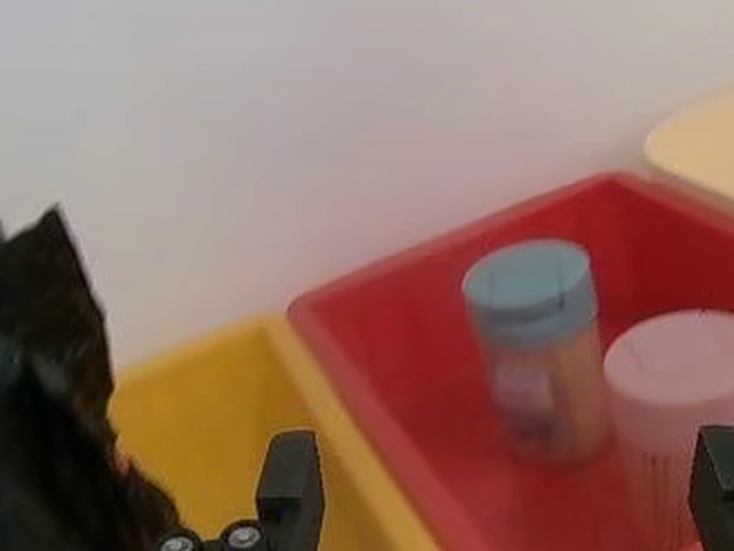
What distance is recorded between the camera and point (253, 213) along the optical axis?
0.48m

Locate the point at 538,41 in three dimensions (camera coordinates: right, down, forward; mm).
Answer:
(94, -127, 484)

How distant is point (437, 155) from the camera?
0.49 metres

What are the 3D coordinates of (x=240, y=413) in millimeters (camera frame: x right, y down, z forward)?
(-62, 69, 447)

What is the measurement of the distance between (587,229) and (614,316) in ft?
0.18

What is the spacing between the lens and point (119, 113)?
0.43 m

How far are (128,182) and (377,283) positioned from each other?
0.13 metres

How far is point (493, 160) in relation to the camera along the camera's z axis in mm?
503

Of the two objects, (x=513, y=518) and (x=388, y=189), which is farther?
(x=388, y=189)

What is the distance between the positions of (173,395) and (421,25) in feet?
0.72

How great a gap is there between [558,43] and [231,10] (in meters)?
0.18

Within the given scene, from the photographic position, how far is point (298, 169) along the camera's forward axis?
0.47 metres

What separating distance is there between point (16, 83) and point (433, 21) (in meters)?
0.20

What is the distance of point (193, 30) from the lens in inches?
16.86

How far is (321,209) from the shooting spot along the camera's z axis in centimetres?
48.6

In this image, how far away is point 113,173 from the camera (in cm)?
44.5

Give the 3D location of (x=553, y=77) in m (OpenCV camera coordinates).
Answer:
(0.105, -0.110, 0.495)

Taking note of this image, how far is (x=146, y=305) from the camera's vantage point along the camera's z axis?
47.7cm

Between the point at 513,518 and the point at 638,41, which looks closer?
the point at 513,518

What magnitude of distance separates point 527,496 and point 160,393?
0.593 feet
